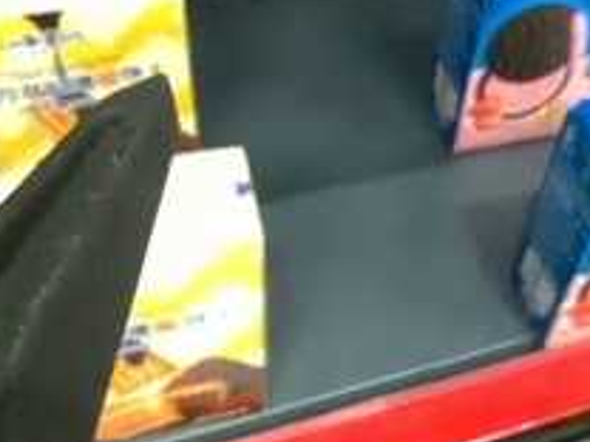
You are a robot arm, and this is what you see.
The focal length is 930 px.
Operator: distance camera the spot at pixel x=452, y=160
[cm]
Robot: 58.2 cm
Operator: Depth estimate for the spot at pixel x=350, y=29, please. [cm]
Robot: 66.1 cm
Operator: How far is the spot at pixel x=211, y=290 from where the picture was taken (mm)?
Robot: 366 mm
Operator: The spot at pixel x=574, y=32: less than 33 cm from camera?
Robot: no
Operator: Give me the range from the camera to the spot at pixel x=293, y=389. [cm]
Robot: 47.7 cm
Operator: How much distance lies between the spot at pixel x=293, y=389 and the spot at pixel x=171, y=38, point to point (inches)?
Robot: 7.1 in
